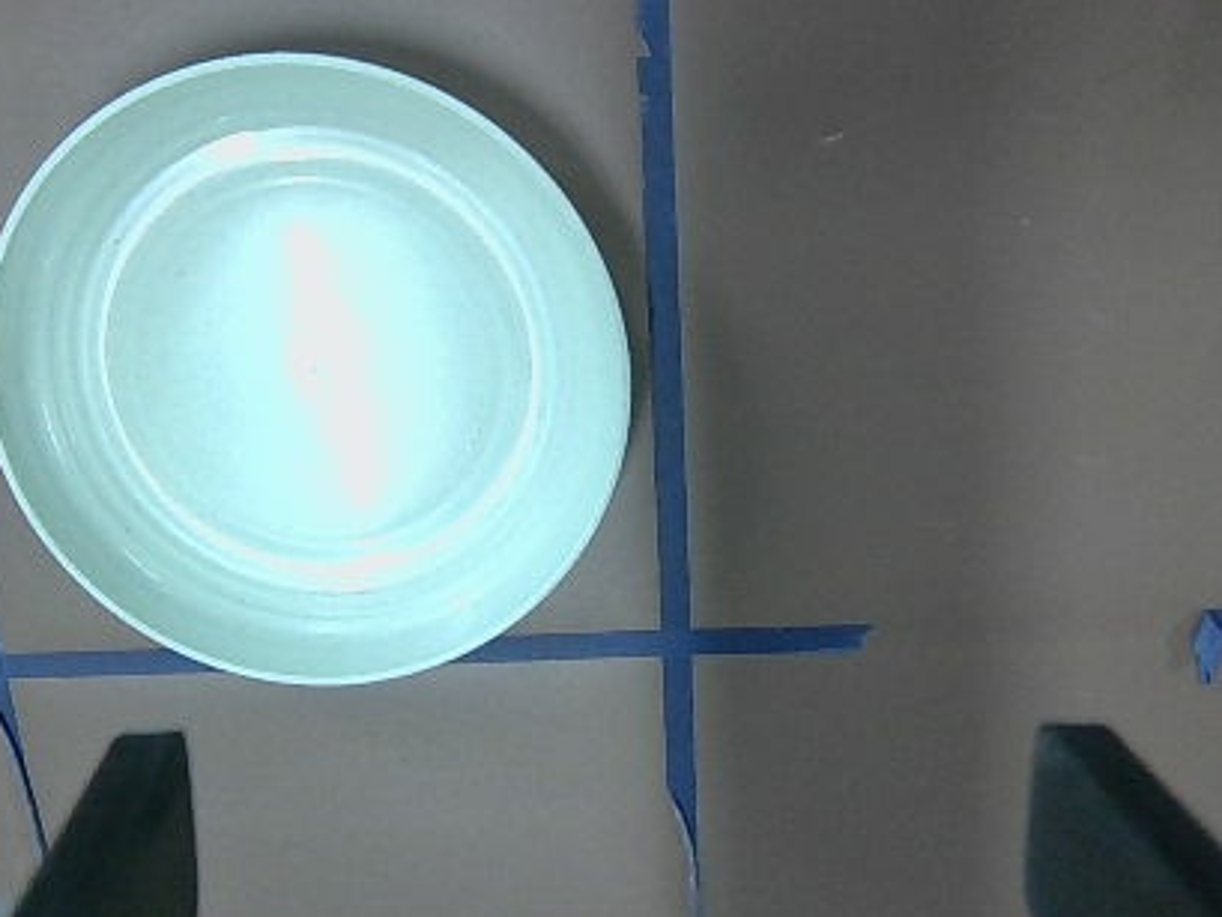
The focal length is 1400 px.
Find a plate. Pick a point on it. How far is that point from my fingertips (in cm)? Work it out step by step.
Where the fingertips would meet: pixel (608, 762), depth ≈ 15.9 cm
Plate: pixel (309, 359), depth ≈ 43.3 cm
Ahead = object depth - fingertip depth = 43.3 - 15.9 = 27.4 cm
Right of the fingertips ≈ -7.3 cm
Down from the fingertips ≈ -5.8 cm
Straight-line distance = sqrt(ahead^2 + right^2 + down^2) = sqrt(27.4^2 + (-7.3)^2 + (-5.8)^2) = 28.9 cm
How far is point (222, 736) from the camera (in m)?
0.489
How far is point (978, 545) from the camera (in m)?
0.445
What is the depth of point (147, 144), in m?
0.406
